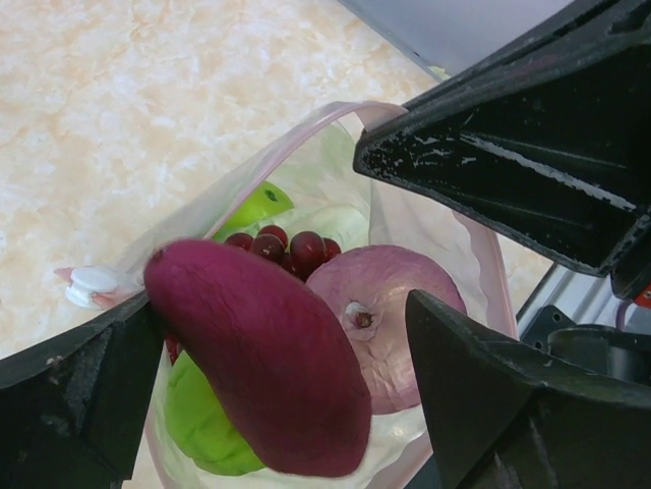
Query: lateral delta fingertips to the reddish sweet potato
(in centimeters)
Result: 0.8cm to the left
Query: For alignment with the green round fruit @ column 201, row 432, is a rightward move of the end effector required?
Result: no
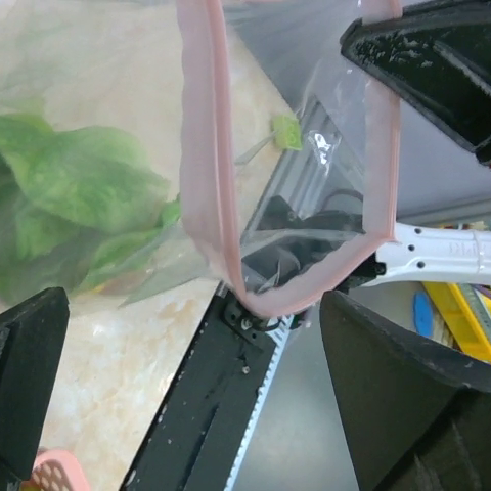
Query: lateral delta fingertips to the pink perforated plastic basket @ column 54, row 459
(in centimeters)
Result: 8.8cm to the left
